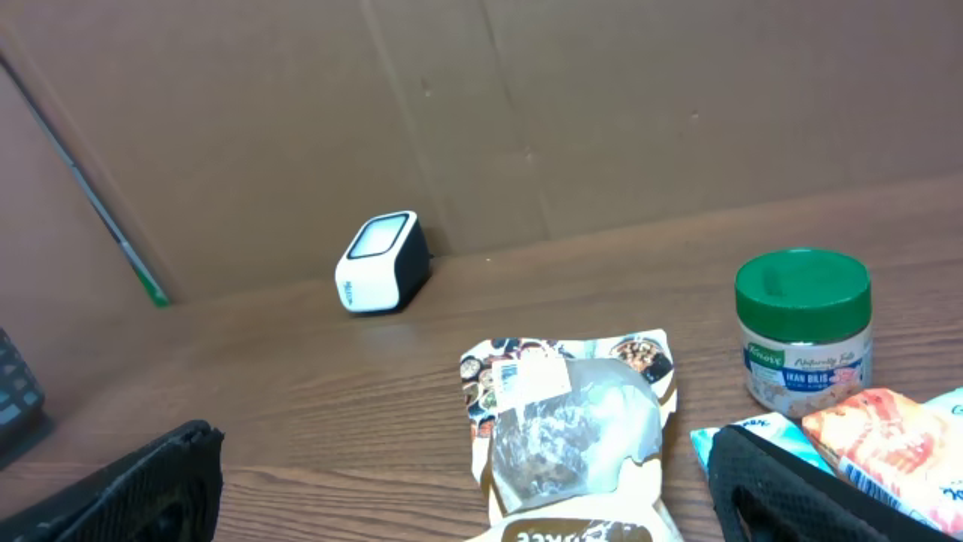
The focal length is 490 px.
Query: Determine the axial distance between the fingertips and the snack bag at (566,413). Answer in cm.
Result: roughly 15.7 cm
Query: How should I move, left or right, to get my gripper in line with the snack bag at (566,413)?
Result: right
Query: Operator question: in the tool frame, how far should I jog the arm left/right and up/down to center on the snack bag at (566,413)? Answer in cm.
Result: 5.2 cm right, 12.7 cm down
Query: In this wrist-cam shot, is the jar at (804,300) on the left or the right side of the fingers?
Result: right
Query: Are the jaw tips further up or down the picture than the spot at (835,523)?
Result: up
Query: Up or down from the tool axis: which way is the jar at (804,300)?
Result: down
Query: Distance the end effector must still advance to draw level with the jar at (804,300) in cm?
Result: roughly 15.8 cm
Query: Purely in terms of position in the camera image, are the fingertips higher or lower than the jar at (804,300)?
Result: lower
